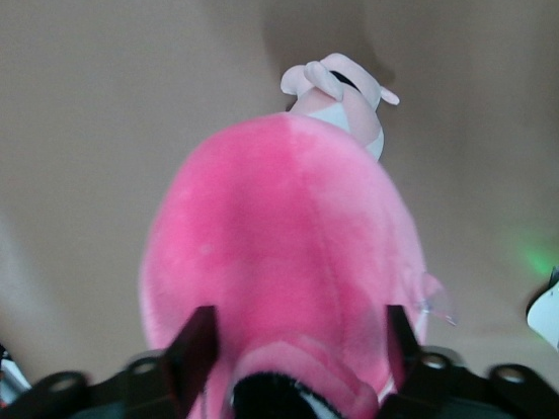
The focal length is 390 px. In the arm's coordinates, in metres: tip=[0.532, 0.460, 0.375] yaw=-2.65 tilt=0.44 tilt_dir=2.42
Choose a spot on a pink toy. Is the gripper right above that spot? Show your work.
Pink toy: pixel (282, 227)
Spot straight below the gripper: (264, 76)
Gap right in the picture ≈ -0.004 m
Gap up in the picture ≈ 0.031 m (measured in the arm's xy plane; from this camera angle, the point appears below the landing spot)
Picture right, in the arm's axes = (cos(yaw), sin(yaw)) = (cos(-2.65), sin(-2.65)) = (-0.882, -0.472)
Picture up, in the arm's axes = (-sin(yaw), cos(yaw)) = (0.472, -0.882)
Move = gap right * picture right + gap up * picture up = -0.004 * (-0.882, -0.472) + 0.031 * (0.472, -0.882) = (0.018, -0.025) m
Target = tip + move = (0.532, 0.460) + (0.018, -0.025) = (0.550, 0.435) m
Length of the move = sqrt(0.018^2 + (-0.025)^2) = 0.031 m
Lined up (within 0.02 m)? 0.031 >= 0.02, so no
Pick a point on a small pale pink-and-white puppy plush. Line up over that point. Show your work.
Small pale pink-and-white puppy plush: pixel (336, 92)
Spot straight below the gripper: (264, 76)
Gap right in the picture ≈ 0.064 m
Gap up in the picture ≈ 0.019 m (measured in the arm's xy plane; from this camera angle, the point appears below the landing spot)
Picture right, in the arm's axes = (cos(yaw), sin(yaw)) = (cos(-2.65), sin(-2.65)) = (-0.882, -0.472)
Picture up, in the arm's axes = (-sin(yaw), cos(yaw)) = (0.472, -0.882)
Move = gap right * picture right + gap up * picture up = 0.064 * (-0.882, -0.472) + 0.019 * (0.472, -0.882) = (-0.047, -0.047) m
Target = tip + move = (0.532, 0.460) + (-0.047, -0.047) = (0.485, 0.413) m
Length of the move = sqrt((-0.047)^2 + (-0.047)^2) = 0.066 m
Lined up to begin with (within 0.02 m)? 0.066 >= 0.02, so no
